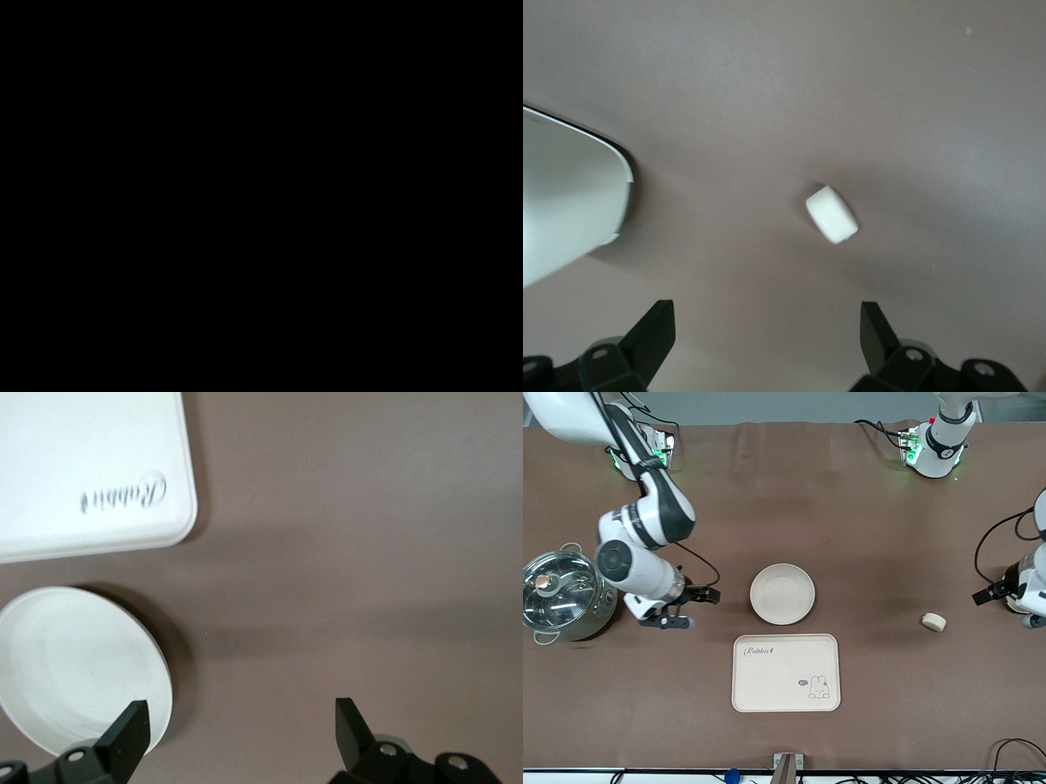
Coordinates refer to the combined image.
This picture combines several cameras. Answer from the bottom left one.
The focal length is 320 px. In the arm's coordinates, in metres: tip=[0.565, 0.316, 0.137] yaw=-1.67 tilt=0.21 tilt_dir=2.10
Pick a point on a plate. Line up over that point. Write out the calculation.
Plate: at (74, 670)
Where the gripper would land: (275, 618)
Offset right in the picture: about -0.220 m
Offset up in the picture: about -0.070 m
Picture right, in the arm's axes = (cos(yaw), sin(yaw)) = (cos(-1.67), sin(-1.67)) = (-0.099, -0.995)
Picture up, in the arm's axes = (-sin(yaw), cos(yaw)) = (0.995, -0.099)
Move = offset right * picture right + offset up * picture up = -0.220 * (-0.099, -0.995) + (-0.070) * (0.995, -0.099) = (-0.048, 0.226) m
Target = tip + move = (0.565, 0.316) + (-0.048, 0.226) = (0.517, 0.542) m
Length of the move = sqrt((-0.048)^2 + 0.226^2) = 0.231 m
Lined up before the move (within 0.02 m)? 0.231 >= 0.02, so no
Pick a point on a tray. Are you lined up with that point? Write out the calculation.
Tray: at (83, 466)
Where the gripper would land: (275, 618)
Offset right in the picture: about -0.175 m
Offset up in the picture: about 0.138 m
Picture right, in the arm's axes = (cos(yaw), sin(yaw)) = (cos(-1.67), sin(-1.67)) = (-0.099, -0.995)
Picture up, in the arm's axes = (-sin(yaw), cos(yaw)) = (0.995, -0.099)
Move = offset right * picture right + offset up * picture up = -0.175 * (-0.099, -0.995) + 0.138 * (0.995, -0.099) = (0.155, 0.160) m
Target = tip + move = (0.565, 0.316) + (0.155, 0.160) = (0.720, 0.476) m
Length of the move = sqrt(0.155^2 + 0.160^2) = 0.223 m
Lined up (within 0.02 m)? 0.223 >= 0.02, so no
